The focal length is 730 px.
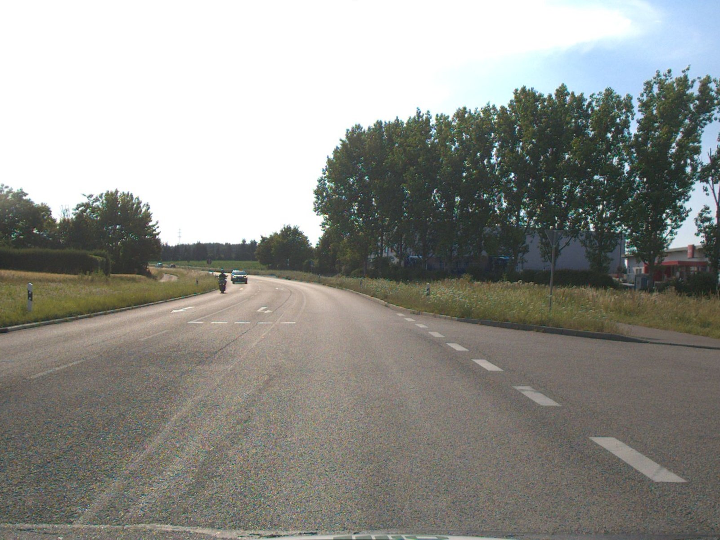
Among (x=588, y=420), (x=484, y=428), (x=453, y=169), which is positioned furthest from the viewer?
(x=453, y=169)

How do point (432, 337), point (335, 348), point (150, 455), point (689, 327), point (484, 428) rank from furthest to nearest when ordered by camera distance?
point (689, 327) > point (432, 337) > point (335, 348) > point (484, 428) > point (150, 455)

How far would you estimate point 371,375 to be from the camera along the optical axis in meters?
11.1

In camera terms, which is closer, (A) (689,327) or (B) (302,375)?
(B) (302,375)

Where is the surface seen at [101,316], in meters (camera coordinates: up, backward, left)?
(-1.55, -25.53, 9.12)

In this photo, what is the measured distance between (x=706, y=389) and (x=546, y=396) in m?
2.54

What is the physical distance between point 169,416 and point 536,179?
64635mm

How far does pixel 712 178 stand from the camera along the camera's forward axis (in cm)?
6170

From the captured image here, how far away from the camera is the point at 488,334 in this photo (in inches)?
742

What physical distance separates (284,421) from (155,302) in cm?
2878

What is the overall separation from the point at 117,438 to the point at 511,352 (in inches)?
365

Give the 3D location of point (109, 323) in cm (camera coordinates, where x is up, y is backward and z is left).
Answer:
(-155, -2202, 762)

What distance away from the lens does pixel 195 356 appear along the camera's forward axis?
43.8 ft

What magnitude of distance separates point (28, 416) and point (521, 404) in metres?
5.50

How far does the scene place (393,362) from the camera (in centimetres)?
1249

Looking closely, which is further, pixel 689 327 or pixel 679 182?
pixel 679 182

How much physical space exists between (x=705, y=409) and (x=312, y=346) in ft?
28.2

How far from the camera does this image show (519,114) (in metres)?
75.4

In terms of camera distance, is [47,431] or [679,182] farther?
[679,182]

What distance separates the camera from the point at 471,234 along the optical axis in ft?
250

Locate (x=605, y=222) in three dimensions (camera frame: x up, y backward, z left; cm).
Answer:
(389, -6259, -2105)

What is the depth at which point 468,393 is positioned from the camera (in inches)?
376

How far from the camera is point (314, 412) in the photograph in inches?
320
